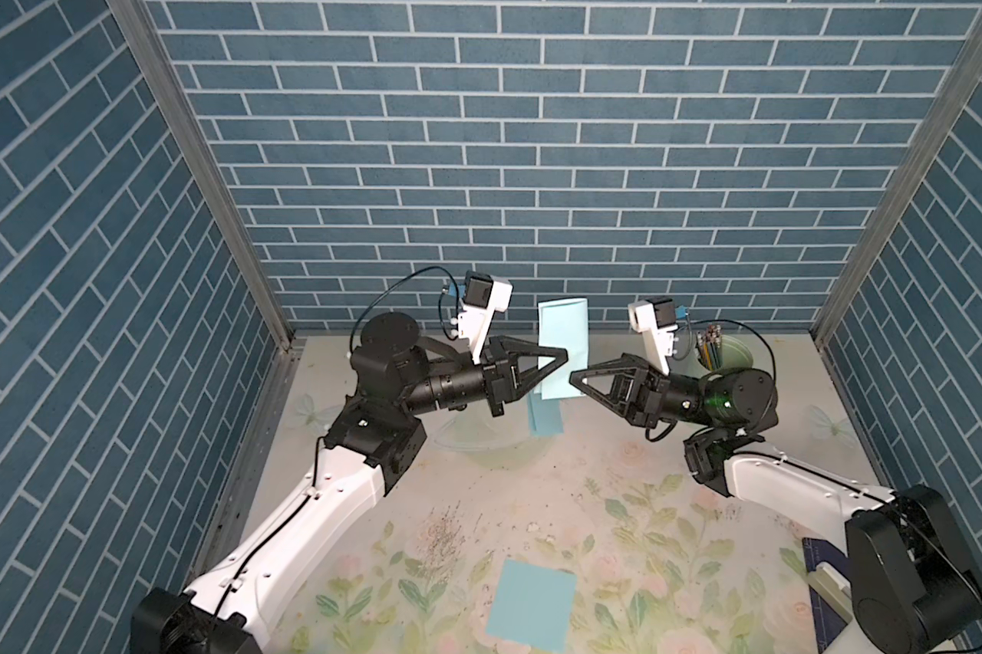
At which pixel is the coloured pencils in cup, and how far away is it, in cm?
(707, 343), 98.1 cm
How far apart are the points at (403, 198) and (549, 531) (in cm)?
64.2
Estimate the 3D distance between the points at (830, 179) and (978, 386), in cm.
42.0
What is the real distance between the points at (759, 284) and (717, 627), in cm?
68.5
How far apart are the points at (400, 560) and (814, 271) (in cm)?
97.5
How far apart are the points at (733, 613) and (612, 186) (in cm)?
73.1
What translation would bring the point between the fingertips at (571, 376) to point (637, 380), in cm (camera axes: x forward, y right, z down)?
-0.7, 7.7, 0.5
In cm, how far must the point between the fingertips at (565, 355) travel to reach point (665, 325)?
12.2
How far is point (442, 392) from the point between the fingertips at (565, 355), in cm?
14.6
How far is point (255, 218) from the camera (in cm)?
104.9
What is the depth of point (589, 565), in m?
0.908
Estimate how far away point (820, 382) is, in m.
1.174
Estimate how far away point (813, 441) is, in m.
1.075
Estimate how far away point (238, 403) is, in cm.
110.2
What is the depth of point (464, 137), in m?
0.931
